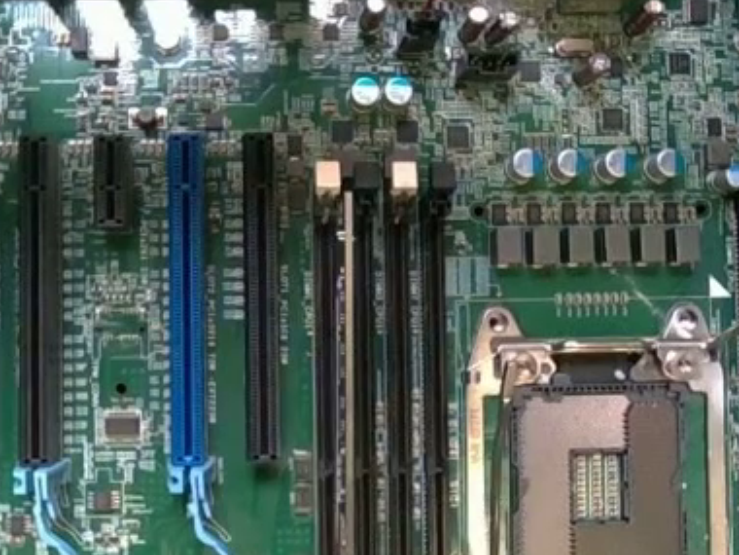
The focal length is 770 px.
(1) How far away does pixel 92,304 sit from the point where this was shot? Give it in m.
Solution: Around 0.209 metres.
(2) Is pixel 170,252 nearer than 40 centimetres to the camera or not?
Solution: Yes.
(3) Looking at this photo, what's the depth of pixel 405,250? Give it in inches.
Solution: Around 8.6 inches.
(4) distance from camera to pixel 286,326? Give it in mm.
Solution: Around 216 millimetres.
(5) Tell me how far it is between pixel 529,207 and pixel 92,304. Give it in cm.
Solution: Around 12.8 centimetres.
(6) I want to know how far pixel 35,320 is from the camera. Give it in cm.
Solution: Around 20.3 centimetres.
